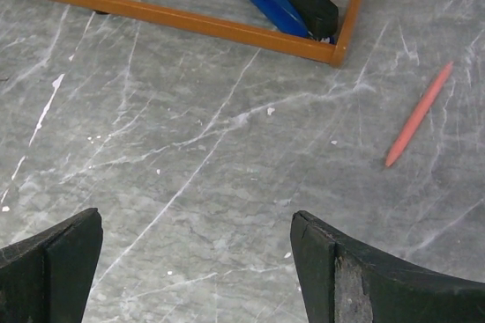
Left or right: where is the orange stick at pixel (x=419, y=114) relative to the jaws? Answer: right
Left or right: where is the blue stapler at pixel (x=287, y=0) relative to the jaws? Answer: right
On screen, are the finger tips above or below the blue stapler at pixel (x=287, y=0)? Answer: below
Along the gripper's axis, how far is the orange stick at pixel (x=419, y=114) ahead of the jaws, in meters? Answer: 0.195 m
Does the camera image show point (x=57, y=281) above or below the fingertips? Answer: below
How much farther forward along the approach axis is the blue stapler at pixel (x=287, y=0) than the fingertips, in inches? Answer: 11.6 in
